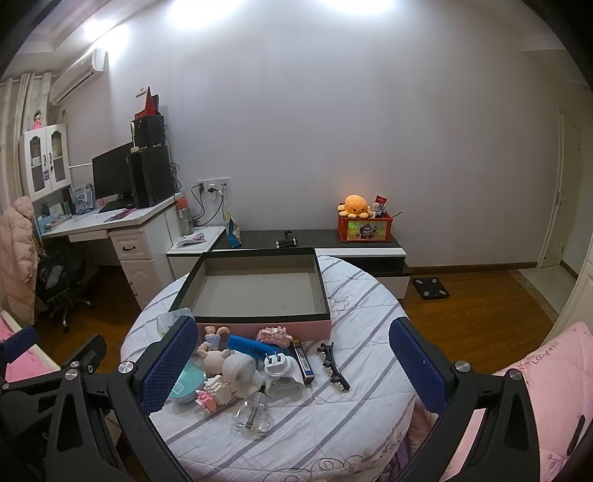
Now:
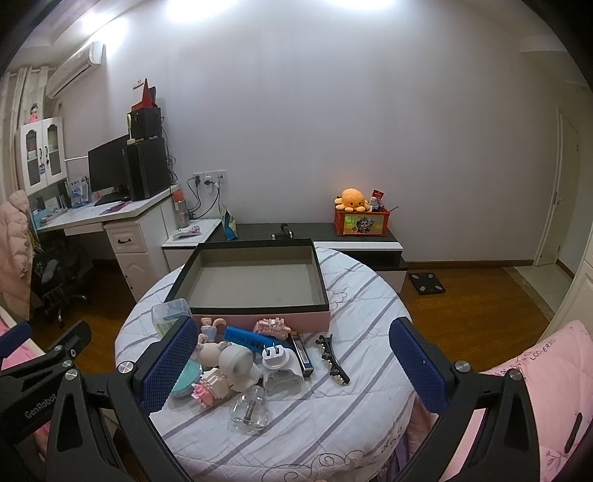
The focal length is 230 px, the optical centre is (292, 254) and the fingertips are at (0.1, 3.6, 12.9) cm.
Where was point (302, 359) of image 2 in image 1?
[303, 366]
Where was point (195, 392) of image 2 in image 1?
[199, 398]
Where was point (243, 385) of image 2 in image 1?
[246, 391]
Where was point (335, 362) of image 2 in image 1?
[336, 369]
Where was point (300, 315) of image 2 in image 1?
[301, 324]
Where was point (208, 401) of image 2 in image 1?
[212, 407]
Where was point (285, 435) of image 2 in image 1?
[286, 440]
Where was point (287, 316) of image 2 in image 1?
[289, 325]
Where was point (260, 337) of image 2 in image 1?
[263, 345]
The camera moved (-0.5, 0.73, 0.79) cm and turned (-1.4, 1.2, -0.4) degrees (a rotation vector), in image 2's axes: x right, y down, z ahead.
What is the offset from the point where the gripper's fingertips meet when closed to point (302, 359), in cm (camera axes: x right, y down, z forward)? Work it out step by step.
In image 1: (303, 366)
Lens distortion: small
Without the rotation = (303, 366) rotated by (1.4, -1.2, 0.4) degrees = (297, 359)
Parallax in x = 297 - 302 = -5 px, too small to triangulate
Depth ≈ 30.3 cm
Right of the camera ≈ 1.4 cm
Down from the camera ≈ 14.9 cm
From the fingertips = (right, down, depth) - fingertips = (1.4, 14.9, 30.3) - (0.1, 3.6, 12.9) = (1.3, 11.3, 17.4) cm
Between the fingers? no
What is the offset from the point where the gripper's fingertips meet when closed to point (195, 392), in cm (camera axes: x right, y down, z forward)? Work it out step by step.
In image 1: (199, 398)
Lens distortion: too large to triangulate
Depth ≈ 24.0 cm
Right of the camera ≈ -12.6 cm
Down from the camera ≈ 18.0 cm
From the fingertips = (right, down, depth) - fingertips = (-12.6, 18.0, 24.0) - (0.1, 3.6, 12.9) = (-12.7, 14.4, 11.1) cm
Between the fingers? no
